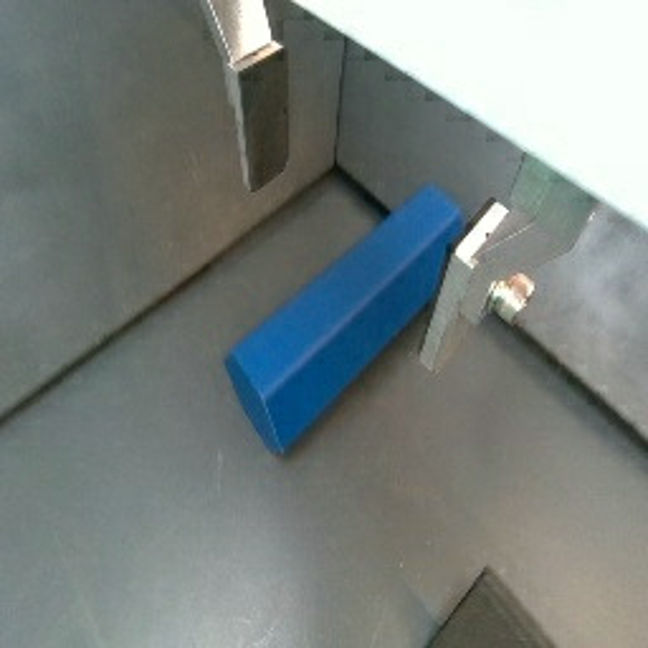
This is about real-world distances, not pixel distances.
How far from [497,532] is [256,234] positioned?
0.674ft

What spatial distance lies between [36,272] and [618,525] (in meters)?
0.324

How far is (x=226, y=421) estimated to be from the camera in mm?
221

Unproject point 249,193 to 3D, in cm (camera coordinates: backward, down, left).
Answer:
(-27.6, -7.0, 4.7)

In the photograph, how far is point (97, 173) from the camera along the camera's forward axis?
0.225 m

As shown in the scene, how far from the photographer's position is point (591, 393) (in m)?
0.237

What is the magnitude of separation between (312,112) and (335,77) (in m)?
0.031

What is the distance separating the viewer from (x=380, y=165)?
0.296m

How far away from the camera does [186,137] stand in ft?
0.820

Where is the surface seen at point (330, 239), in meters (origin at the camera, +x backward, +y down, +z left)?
(-0.288, -0.048, -0.010)

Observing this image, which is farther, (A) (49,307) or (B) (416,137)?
(B) (416,137)

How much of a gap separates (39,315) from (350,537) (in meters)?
0.189

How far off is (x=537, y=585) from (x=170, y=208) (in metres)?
0.255

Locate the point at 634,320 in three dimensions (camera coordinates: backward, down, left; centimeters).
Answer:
(-21.9, -0.3, -17.7)

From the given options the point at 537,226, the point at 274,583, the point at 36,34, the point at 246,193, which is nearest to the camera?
the point at 537,226

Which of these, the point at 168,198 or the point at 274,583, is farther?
the point at 168,198

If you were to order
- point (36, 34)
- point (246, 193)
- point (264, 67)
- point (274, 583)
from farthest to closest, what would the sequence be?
1. point (246, 193)
2. point (36, 34)
3. point (274, 583)
4. point (264, 67)

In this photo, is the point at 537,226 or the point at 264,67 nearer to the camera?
the point at 537,226

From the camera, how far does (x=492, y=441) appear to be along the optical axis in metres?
0.222

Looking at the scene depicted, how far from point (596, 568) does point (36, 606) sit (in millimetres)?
264

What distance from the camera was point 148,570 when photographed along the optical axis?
185 millimetres

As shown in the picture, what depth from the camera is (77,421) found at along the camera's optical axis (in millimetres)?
217

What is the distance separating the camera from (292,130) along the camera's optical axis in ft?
0.949
